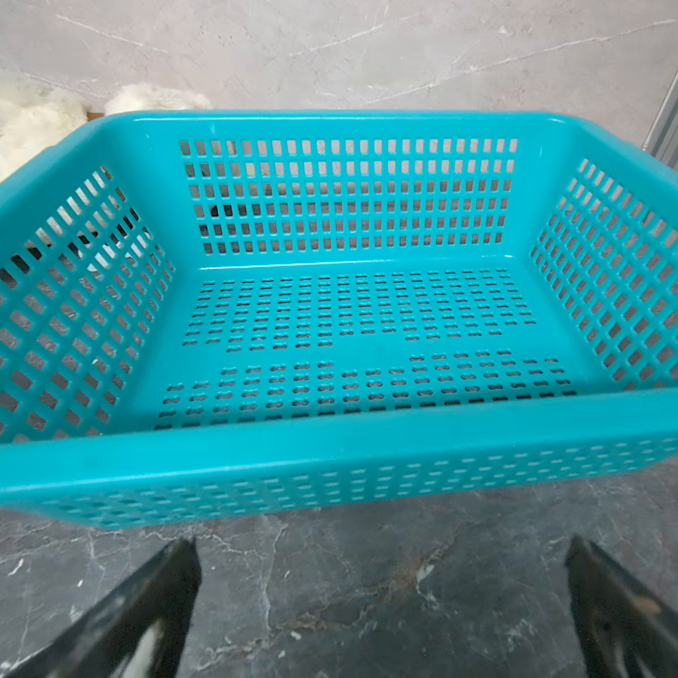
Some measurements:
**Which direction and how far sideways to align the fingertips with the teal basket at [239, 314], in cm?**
It comes to 10.6 centimeters left.

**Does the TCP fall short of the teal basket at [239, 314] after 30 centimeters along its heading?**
No.

